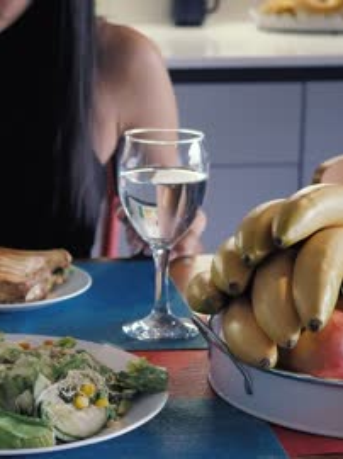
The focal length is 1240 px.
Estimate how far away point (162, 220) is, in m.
1.179
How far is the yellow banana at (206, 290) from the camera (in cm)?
107.5
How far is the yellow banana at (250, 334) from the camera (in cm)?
100.4
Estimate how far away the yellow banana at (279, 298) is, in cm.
98.8
